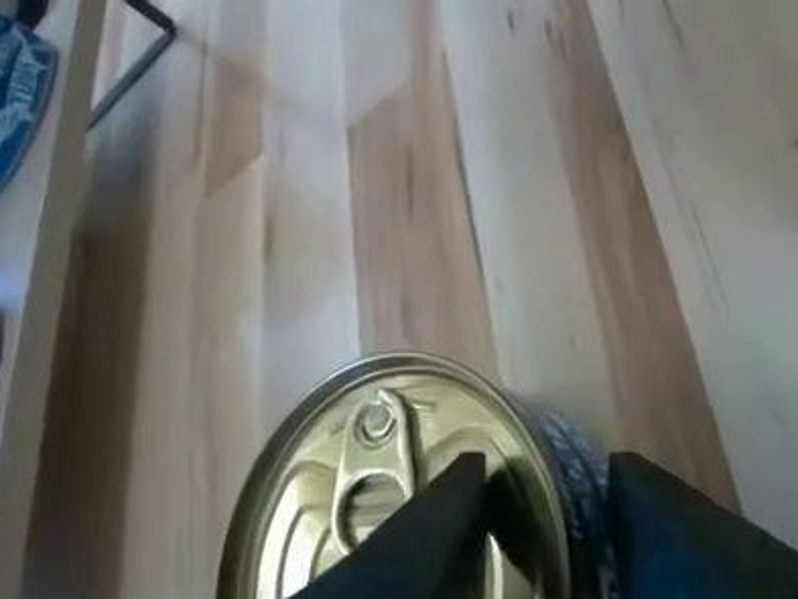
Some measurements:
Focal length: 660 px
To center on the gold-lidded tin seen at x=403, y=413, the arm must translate left.
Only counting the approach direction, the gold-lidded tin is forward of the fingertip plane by 1.3 cm.
